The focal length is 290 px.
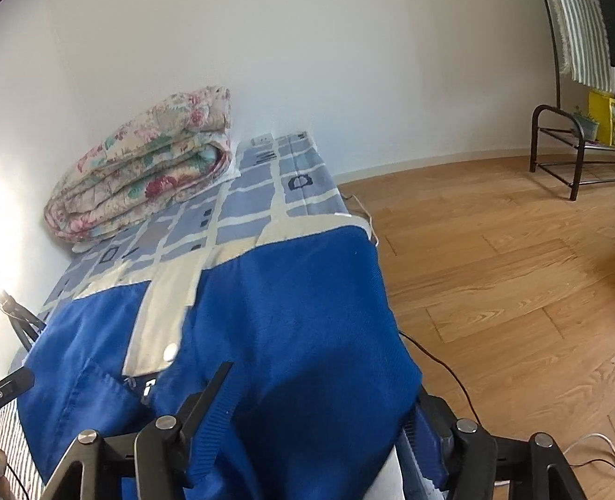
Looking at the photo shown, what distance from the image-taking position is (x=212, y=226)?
0.613 metres

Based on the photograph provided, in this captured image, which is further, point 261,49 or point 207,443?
point 261,49

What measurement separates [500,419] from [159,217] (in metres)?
1.002

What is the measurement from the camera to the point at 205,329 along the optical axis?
0.529ft

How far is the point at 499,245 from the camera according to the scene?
75.4 centimetres

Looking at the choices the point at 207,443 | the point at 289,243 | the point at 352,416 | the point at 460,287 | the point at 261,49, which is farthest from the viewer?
the point at 261,49

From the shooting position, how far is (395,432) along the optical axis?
0.274ft

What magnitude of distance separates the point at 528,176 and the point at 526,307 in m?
0.910

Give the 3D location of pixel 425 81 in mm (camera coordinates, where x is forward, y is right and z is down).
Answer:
(1106, 541, -821)

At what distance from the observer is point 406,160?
52.82 inches

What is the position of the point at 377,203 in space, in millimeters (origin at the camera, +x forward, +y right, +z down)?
(1119, 279, -189)

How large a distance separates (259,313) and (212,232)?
1.550ft

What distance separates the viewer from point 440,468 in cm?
5.2

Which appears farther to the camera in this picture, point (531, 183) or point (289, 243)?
point (531, 183)

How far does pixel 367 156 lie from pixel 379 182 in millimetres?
154

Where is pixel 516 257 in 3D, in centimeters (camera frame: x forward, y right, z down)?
(69.1, 62.5, 0.3)

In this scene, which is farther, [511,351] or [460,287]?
[460,287]

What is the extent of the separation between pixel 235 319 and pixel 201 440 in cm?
9.5

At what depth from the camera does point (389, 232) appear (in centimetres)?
94.8

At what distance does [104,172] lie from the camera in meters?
0.690

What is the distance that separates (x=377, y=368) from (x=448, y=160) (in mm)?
1521

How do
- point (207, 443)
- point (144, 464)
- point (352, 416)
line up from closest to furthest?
point (144, 464) → point (207, 443) → point (352, 416)

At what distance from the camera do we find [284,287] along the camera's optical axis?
0.531 feet
